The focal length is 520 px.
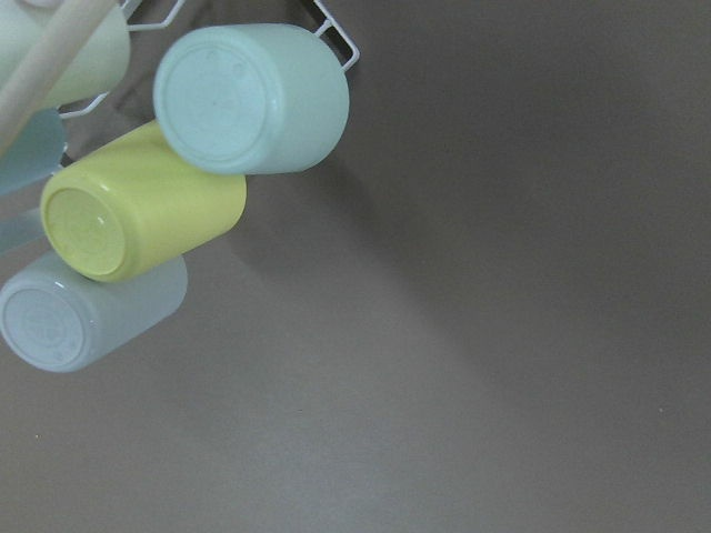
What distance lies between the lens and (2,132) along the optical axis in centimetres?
21.6

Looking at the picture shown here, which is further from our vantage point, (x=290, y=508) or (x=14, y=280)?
(x=290, y=508)

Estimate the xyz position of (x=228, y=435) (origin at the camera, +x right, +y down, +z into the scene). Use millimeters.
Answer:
(-118, 153, 476)

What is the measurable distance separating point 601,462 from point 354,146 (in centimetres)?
32.5

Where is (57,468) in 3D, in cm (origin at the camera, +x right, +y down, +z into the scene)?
(-30.6, 20.3, 52.6)

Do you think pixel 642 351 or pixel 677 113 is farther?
pixel 642 351

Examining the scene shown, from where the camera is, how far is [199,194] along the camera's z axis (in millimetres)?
265

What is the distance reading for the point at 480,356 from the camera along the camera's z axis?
0.408 m

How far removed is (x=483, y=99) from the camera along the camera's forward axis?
34.0cm

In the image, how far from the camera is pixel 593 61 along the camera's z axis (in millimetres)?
323

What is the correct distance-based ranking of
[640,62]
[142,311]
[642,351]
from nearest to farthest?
1. [142,311]
2. [640,62]
3. [642,351]

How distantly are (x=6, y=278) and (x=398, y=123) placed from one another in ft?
1.196

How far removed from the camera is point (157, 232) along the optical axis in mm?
244

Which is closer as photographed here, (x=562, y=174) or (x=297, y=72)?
(x=297, y=72)

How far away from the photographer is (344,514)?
48.8 cm

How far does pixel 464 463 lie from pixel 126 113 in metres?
0.392

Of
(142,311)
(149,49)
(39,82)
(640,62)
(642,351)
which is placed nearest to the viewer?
(39,82)

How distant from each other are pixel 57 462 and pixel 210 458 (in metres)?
0.171

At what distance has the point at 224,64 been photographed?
20.1 centimetres

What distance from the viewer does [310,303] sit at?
0.414 meters

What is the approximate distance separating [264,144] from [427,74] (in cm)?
17.3

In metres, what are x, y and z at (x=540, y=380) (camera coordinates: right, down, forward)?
(0.145, 0.087, 0.406)

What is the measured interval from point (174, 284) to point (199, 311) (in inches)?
4.64
